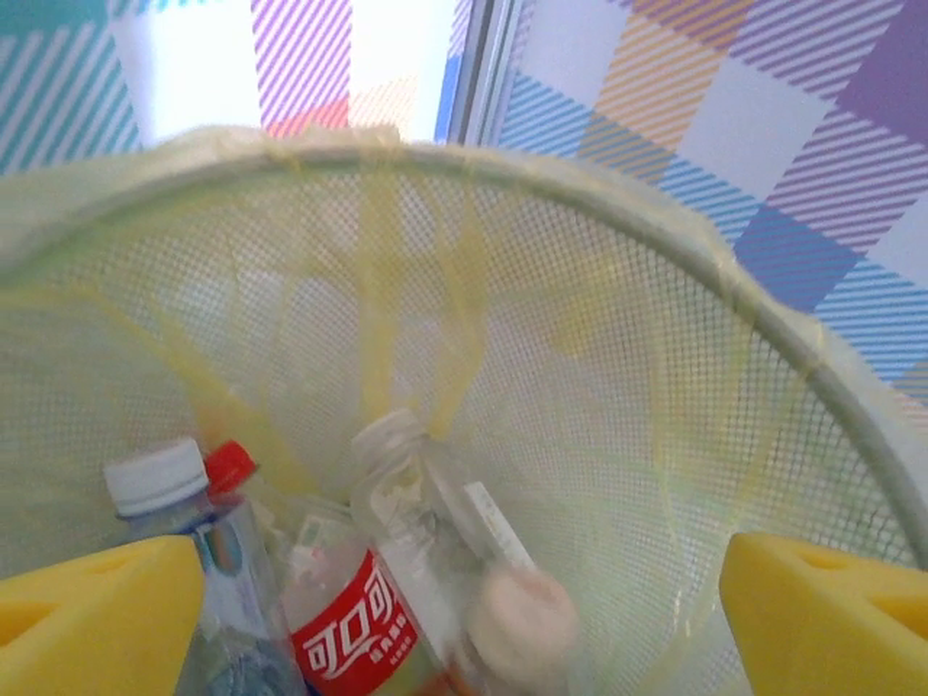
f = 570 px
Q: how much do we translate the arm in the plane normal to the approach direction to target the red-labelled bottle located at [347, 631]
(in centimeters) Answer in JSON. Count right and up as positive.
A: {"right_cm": -4.8, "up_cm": -14.8}
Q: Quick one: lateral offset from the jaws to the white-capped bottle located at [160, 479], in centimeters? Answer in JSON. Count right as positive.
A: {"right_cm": -10.6}
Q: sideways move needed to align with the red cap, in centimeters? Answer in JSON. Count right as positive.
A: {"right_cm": -10.2}
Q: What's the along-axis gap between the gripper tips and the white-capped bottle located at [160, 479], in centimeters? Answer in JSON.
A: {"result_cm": 9.4}
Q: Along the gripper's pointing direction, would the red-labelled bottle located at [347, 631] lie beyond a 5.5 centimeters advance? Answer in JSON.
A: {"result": true}
